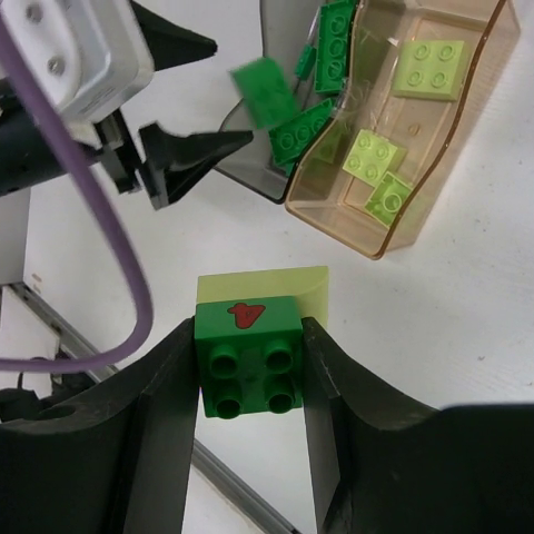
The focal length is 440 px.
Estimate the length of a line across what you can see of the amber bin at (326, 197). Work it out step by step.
Actual span ≈ 8.7 cm
Edges: (347, 82), (464, 142)
Span in pixels = √((464 - 347)² + (142 - 82)²) = 131 px
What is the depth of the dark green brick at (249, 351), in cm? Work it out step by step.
Actual span ≈ 3.4 cm
Edges: (245, 300), (255, 411)
Span in pixels = √((255 - 245)² + (411 - 300)²) = 111 px
Distance from the camera = focal length × actual span / span in pixels = 440 × 3.4 / 111 = 13.5 cm
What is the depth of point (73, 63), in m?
0.157
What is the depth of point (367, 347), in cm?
35.0
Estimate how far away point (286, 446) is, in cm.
41.3
